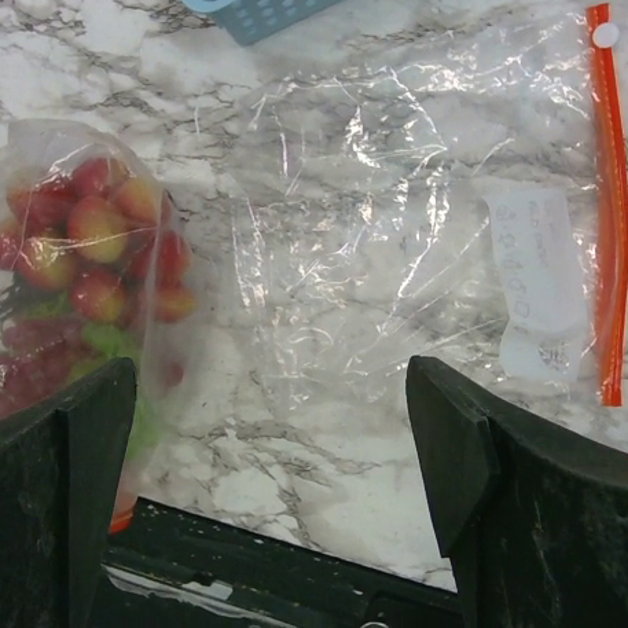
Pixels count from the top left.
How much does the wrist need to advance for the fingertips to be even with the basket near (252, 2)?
I'd say 10.7 inches.
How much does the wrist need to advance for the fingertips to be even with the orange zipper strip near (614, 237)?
I'd say 7.2 inches.
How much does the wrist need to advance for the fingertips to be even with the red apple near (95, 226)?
I'd say 6.0 inches.
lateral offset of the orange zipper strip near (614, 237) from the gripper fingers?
Close to 9.0 inches right.
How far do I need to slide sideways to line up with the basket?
Roughly 0.6 inches left.
